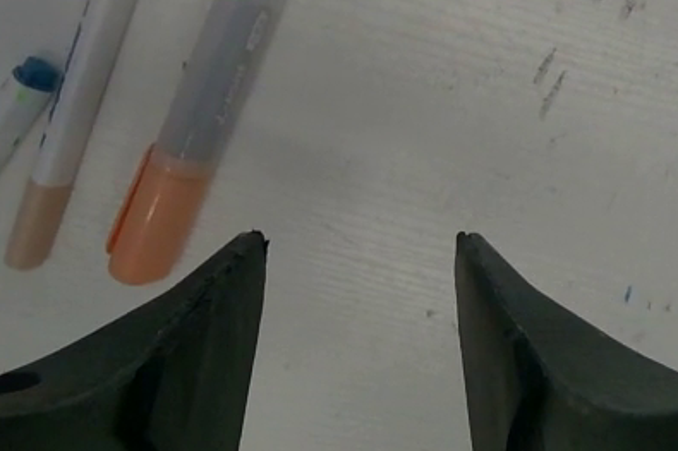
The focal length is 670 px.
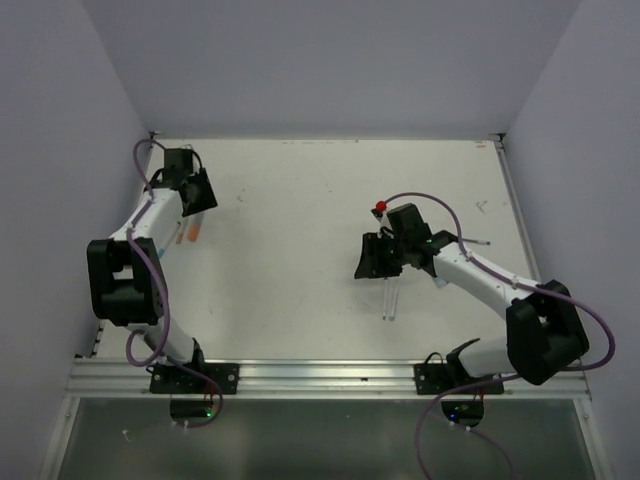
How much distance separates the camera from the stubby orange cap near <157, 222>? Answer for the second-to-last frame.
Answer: That's 0.209 m.
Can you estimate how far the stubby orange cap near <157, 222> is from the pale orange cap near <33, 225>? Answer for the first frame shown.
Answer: Around 0.044 m, point to point.
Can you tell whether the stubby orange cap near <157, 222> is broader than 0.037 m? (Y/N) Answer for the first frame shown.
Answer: N.
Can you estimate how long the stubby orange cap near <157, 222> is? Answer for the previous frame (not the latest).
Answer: It measures roughly 0.043 m.
